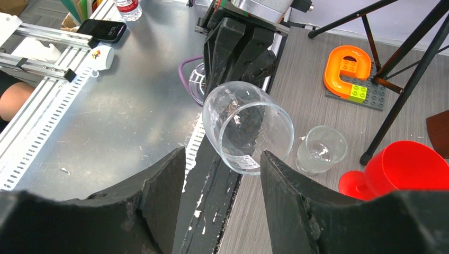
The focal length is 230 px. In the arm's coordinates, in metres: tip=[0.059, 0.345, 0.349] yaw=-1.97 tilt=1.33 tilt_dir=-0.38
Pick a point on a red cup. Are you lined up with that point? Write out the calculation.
Red cup: pixel (407, 166)
Spot straight below the gripper: (233, 209)
Offset right in the picture ≈ 0.276 m
Offset up in the picture ≈ 0.050 m
Picture right, in the arm's axes = (cos(yaw), sin(yaw)) = (cos(-1.97), sin(-1.97)) = (-0.389, -0.921)
Picture up, in the arm's axes = (-sin(yaw), cos(yaw)) = (0.921, -0.389)
Move = offset right × picture right + offset up × picture up = 0.276 × (-0.389, -0.921) + 0.050 × (0.921, -0.389) = (-0.061, -0.274) m
New position = tip + move = (0.059, 0.345) + (-0.061, -0.274) = (-0.002, 0.071) m
Distance to move = √((-0.061)² + (-0.274)²) = 0.281 m
Lined up (within 0.02 m)? 0.281 ≥ 0.02, so no
